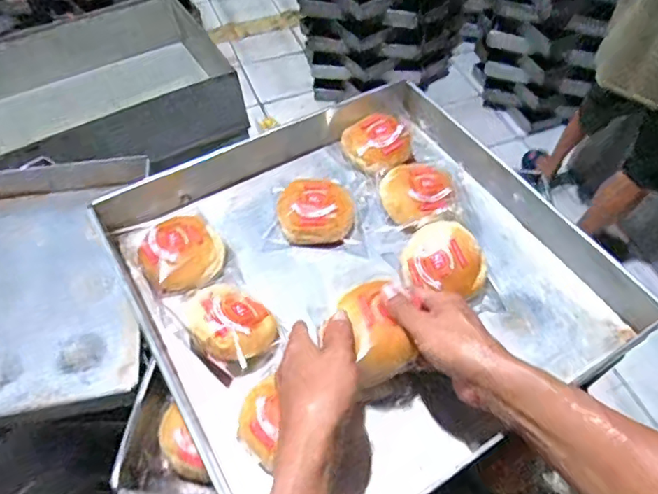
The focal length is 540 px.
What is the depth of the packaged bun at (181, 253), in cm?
61.1
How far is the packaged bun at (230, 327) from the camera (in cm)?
56.2
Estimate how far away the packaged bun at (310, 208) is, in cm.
65.9
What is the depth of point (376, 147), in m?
0.71
